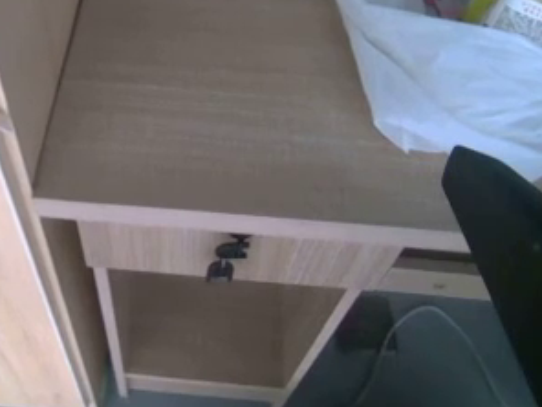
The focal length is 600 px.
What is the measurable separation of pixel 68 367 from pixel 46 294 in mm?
229

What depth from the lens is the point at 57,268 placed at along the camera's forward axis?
58.0cm

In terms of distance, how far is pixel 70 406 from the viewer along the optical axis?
3.097 ft

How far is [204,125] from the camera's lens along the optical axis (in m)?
0.535

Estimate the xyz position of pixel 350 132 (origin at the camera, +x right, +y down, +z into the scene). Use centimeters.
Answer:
(6.6, -6.1, 55.7)

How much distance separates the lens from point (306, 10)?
2.107 feet

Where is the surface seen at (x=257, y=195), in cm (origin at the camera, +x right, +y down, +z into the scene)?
(-1.3, -0.6, 50.3)

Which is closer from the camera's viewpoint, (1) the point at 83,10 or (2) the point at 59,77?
(2) the point at 59,77

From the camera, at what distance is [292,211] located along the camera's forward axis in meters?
0.500

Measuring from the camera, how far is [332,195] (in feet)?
1.691

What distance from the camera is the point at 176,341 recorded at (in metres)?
1.030

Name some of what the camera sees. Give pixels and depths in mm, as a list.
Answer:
- bag (466, 32): 496 mm

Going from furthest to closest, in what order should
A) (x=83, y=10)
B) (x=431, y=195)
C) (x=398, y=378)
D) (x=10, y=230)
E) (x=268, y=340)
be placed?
(x=398, y=378), (x=268, y=340), (x=83, y=10), (x=431, y=195), (x=10, y=230)

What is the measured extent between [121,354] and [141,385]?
0.211 m

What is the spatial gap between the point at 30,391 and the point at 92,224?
1.604 ft

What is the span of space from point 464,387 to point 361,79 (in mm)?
833

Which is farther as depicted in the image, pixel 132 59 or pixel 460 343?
pixel 460 343

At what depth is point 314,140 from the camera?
0.546 m
